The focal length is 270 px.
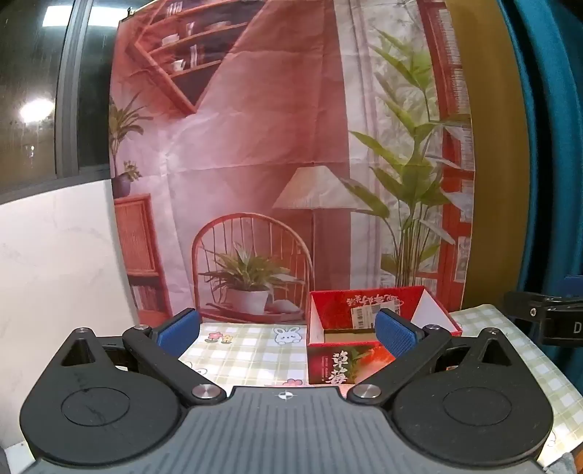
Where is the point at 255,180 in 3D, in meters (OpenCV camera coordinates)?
(-0.092, -0.191, 0.828)

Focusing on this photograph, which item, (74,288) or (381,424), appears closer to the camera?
(381,424)

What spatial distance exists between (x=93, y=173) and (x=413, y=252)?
4.682 ft

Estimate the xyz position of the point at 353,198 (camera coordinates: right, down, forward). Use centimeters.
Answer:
(20.2, -12.9, 77.3)

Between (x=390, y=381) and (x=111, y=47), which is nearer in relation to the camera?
(x=390, y=381)

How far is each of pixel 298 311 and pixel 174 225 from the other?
53.1 cm

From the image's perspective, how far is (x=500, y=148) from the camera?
632 mm

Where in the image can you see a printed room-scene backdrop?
(273,164)

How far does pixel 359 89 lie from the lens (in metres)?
0.675

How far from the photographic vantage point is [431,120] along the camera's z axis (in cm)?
64.9

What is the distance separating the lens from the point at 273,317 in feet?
2.909

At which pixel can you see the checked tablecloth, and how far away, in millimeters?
(248,350), 659 millimeters

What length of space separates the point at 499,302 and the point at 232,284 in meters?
0.993

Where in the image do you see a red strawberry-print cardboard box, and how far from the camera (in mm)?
[339, 359], 462 mm

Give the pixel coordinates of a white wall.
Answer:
(55,274)

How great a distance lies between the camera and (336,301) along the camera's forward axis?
0.692 meters

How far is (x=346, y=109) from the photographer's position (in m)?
0.704

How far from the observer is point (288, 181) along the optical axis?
0.806 meters

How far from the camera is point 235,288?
0.899 m

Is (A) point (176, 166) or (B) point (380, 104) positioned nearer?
(B) point (380, 104)

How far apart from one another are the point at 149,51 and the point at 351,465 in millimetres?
1213
